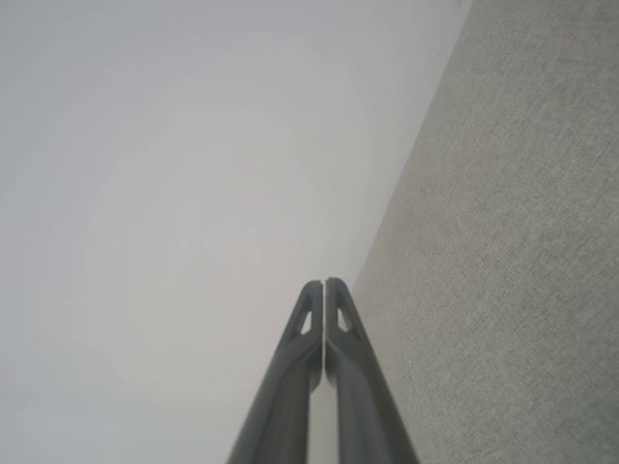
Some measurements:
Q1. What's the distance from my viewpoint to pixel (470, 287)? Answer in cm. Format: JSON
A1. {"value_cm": 21.5}

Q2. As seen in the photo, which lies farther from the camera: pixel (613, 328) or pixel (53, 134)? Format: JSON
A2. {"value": "pixel (53, 134)"}

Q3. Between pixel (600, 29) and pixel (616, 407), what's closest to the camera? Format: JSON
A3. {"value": "pixel (616, 407)"}

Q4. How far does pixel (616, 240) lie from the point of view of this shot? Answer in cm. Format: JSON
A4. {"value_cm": 13.2}

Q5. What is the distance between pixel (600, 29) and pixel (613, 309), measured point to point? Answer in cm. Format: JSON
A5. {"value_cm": 13.6}

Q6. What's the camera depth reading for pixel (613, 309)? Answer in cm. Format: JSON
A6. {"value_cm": 12.9}

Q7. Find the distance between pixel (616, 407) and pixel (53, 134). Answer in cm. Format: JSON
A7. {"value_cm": 61.0}

